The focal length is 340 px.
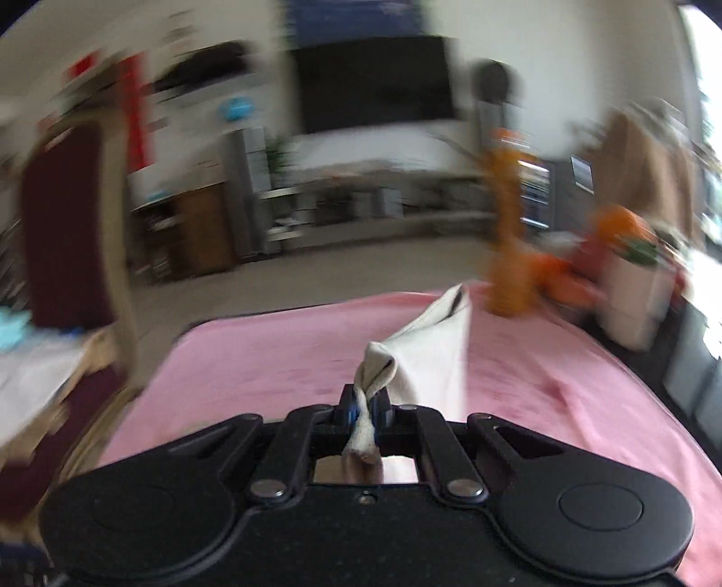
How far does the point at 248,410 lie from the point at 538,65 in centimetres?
290.2

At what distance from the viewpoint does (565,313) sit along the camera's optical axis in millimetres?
462

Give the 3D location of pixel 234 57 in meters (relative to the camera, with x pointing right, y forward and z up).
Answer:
(-0.936, 1.718, 1.799)

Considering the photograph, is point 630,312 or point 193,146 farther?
point 193,146

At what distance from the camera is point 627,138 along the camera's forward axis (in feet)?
3.331

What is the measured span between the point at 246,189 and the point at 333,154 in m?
0.673

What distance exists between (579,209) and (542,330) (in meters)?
2.117

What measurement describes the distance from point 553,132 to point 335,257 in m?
1.979

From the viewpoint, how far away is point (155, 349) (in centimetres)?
138.5

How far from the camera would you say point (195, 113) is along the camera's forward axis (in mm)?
2028

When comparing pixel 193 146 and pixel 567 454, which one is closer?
pixel 567 454

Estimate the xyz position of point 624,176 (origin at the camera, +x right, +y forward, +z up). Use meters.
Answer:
(1.155, 1.092, 0.618)

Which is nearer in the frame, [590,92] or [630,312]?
[630,312]

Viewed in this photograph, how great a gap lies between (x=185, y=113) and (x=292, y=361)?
8.587ft

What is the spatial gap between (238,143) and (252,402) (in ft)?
7.210

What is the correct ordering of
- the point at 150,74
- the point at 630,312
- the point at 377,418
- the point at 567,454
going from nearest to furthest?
the point at 567,454 → the point at 377,418 → the point at 630,312 → the point at 150,74

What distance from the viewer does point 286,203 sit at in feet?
7.555

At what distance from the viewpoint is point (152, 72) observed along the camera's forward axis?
1759 mm

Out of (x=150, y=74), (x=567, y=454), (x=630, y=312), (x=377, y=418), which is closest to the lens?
(x=567, y=454)

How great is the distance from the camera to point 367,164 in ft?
7.375

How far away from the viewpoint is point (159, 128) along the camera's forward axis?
205.5 centimetres

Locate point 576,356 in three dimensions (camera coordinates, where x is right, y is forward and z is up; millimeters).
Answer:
(286, 396, -58)

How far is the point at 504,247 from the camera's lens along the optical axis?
474mm
